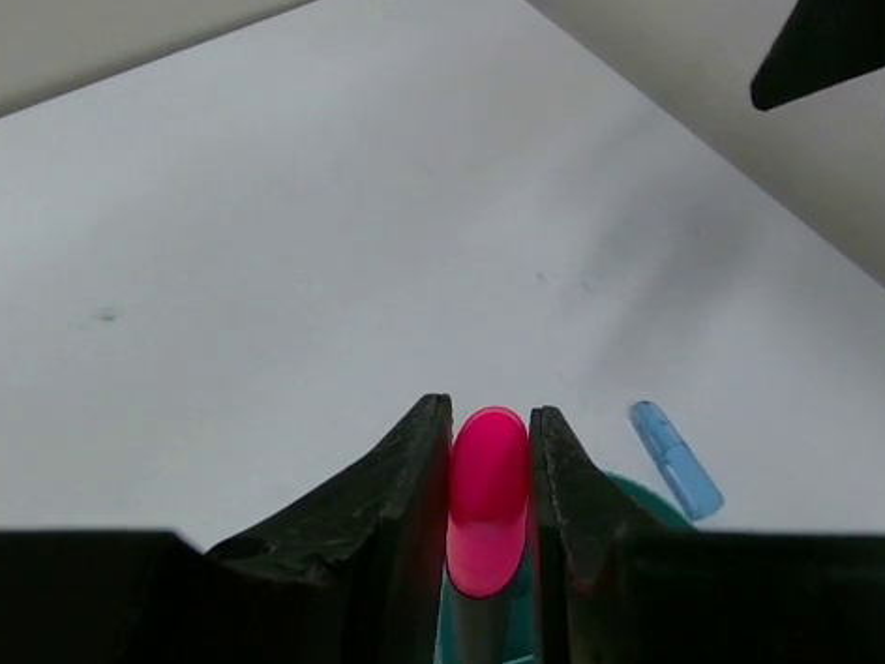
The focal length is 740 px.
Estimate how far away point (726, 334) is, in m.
0.580
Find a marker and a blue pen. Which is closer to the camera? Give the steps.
Marker: at (490, 452), depth ≈ 11.3 cm
Blue pen: at (694, 488), depth ≈ 47.0 cm
Compare the depths: 11.3 < 47.0
Closer: marker
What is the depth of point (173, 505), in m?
0.354
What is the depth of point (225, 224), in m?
0.454
